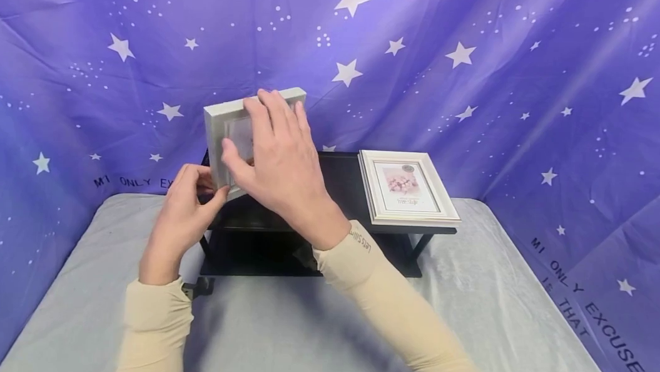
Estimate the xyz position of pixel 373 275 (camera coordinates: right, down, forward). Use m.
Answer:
(0.050, 0.115, 0.346)

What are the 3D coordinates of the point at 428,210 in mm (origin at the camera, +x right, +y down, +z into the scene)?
(173, 47, 528)

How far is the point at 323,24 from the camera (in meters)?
0.474

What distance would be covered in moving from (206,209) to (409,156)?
16.68 inches

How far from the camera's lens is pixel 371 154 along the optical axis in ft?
2.022

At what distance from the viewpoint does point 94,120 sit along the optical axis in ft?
1.826

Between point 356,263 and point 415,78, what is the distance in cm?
44.0

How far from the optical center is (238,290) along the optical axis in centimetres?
57.7

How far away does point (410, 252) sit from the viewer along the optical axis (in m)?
0.682

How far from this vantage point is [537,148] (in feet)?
2.224

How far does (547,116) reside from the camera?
649mm

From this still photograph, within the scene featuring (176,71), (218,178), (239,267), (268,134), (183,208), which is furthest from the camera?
(239,267)

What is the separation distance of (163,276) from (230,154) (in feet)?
0.633

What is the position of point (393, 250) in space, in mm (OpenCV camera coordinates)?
(142, 161, 677)

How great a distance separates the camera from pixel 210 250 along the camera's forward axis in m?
0.635

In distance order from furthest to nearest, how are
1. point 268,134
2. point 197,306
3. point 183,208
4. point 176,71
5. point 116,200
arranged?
1. point 116,200
2. point 197,306
3. point 176,71
4. point 183,208
5. point 268,134

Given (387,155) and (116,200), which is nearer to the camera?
(387,155)

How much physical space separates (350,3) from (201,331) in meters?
0.661

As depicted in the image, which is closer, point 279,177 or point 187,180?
point 279,177

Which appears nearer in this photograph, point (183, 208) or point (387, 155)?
point (183, 208)

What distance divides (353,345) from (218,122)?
1.557ft

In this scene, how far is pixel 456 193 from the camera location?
0.836 meters

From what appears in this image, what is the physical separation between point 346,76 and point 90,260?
64.6 centimetres
